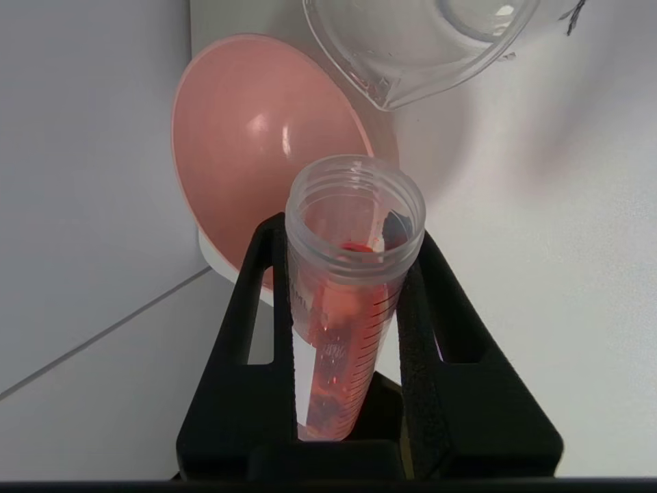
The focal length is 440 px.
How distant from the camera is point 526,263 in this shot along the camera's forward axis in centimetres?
26.5

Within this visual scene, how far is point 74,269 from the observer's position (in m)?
0.32

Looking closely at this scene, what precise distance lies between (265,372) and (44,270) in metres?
0.30

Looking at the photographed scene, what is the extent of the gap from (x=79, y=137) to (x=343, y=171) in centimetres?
24.1

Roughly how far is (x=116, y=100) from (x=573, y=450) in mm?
389

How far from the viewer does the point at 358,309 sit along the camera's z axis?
109 mm

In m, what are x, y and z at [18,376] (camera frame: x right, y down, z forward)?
(-0.235, 0.099, 0.319)

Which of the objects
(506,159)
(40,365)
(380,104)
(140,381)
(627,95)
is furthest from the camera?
(140,381)

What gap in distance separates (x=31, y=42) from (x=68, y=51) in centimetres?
2.2

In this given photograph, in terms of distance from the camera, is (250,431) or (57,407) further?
(57,407)

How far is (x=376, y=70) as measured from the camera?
15.9 centimetres

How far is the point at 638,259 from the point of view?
0.23 metres

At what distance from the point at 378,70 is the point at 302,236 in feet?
0.28

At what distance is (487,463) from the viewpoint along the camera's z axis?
6.6cm

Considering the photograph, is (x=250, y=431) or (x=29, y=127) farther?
(x=29, y=127)

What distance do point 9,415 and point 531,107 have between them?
0.42m

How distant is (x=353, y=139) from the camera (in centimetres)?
27.8

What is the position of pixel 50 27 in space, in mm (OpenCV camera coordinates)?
(-160, -126, 242)

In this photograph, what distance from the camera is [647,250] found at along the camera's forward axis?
0.742 feet

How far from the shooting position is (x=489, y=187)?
0.26m

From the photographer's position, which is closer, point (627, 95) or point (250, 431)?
point (250, 431)

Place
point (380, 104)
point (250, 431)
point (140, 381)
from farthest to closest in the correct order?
1. point (140, 381)
2. point (380, 104)
3. point (250, 431)

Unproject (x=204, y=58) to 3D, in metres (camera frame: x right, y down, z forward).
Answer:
(-0.065, -0.099, 0.228)
